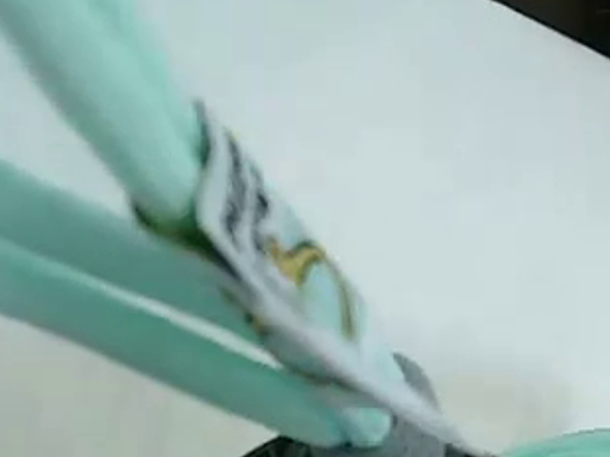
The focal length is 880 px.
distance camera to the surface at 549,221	0.441 m
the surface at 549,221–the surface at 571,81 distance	0.095 m
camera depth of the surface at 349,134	0.479 m
